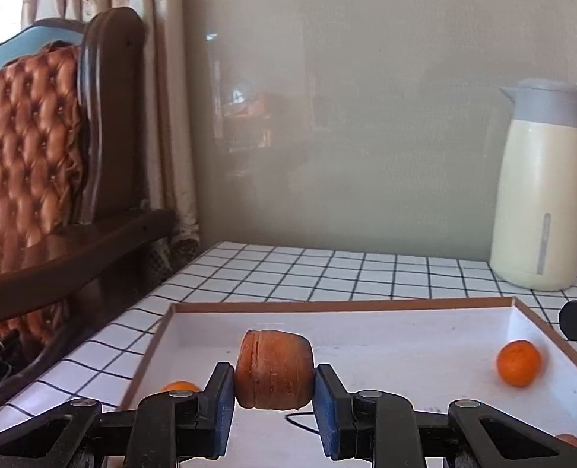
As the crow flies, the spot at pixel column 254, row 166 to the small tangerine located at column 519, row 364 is 54 centimeters.
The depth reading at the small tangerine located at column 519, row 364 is 32 centimeters.
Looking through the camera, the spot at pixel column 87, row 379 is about 35 centimeters away.
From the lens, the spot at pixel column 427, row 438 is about 9 centimeters away.
